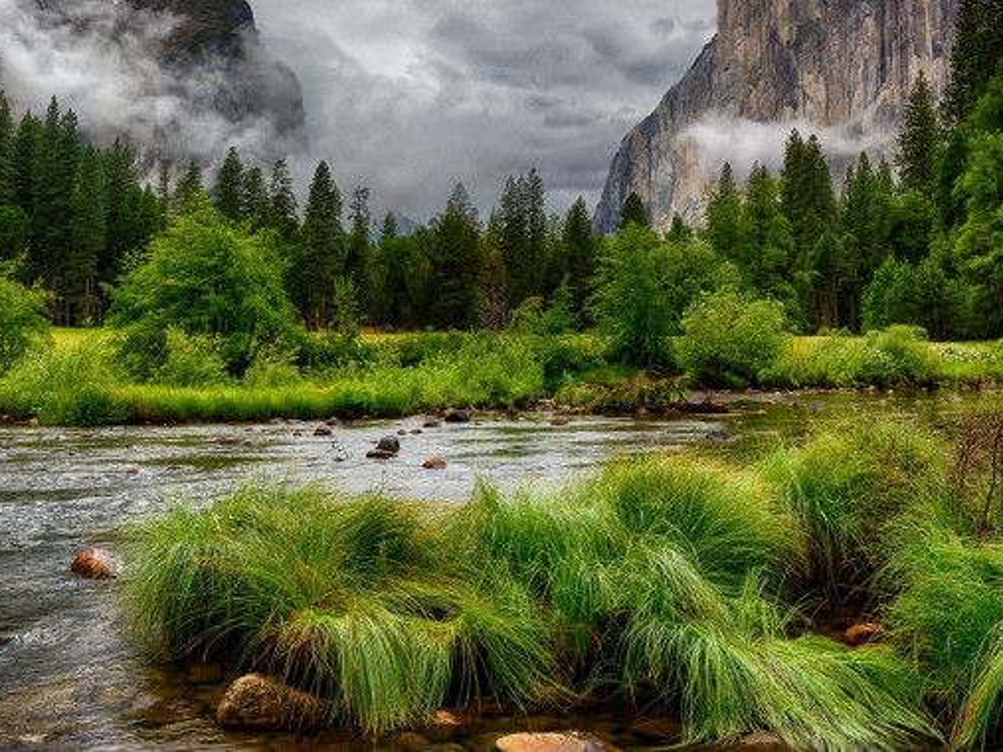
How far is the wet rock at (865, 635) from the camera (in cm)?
517.2
